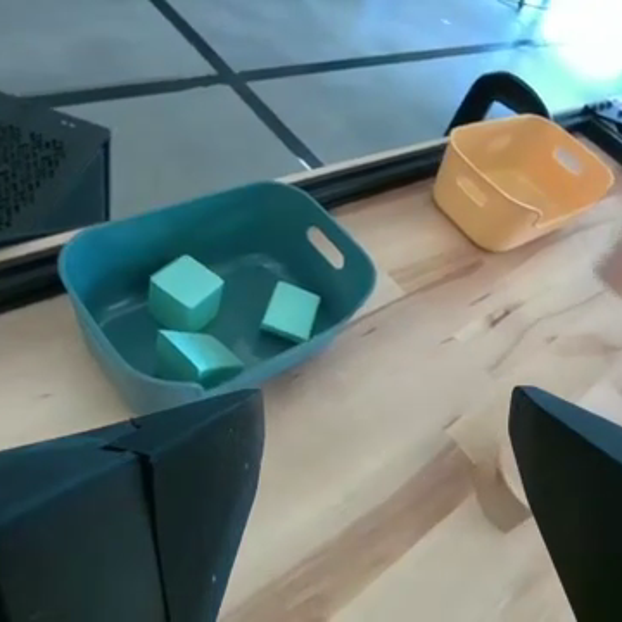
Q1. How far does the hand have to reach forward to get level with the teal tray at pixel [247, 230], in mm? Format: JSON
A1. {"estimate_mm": 261}

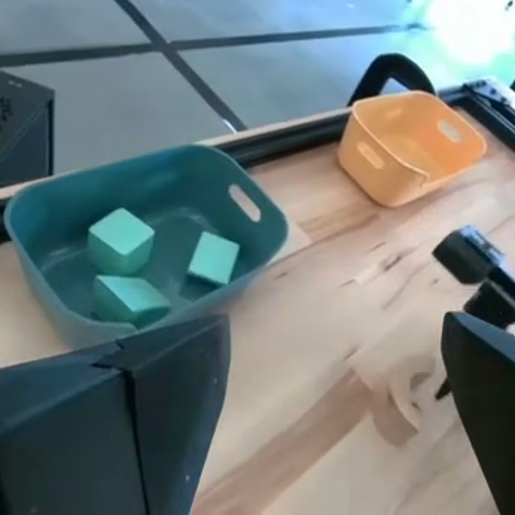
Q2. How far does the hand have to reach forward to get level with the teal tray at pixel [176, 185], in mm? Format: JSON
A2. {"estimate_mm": 253}

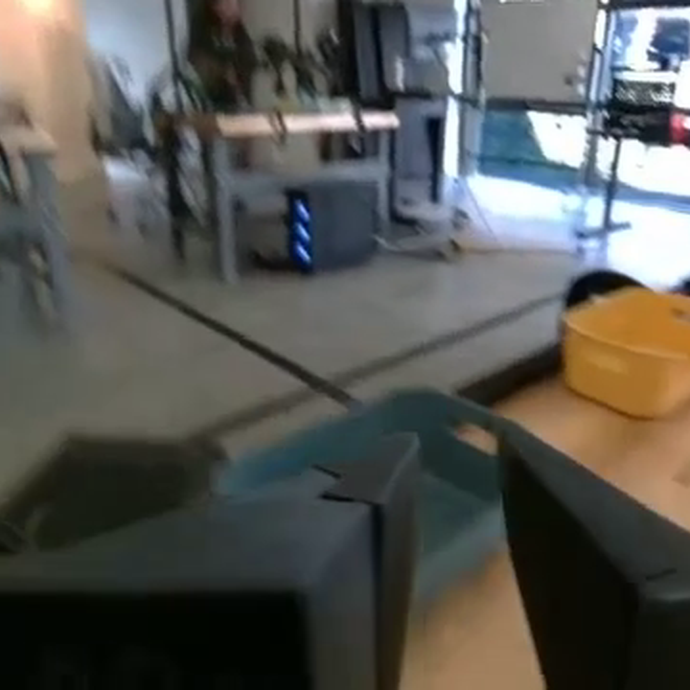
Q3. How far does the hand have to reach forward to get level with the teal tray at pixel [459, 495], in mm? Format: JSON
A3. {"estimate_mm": 223}

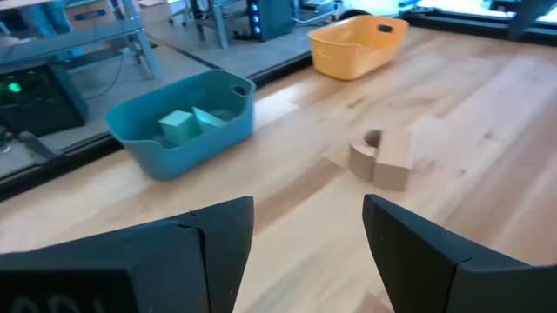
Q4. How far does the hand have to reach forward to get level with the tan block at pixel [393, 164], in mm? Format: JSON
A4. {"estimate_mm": 134}

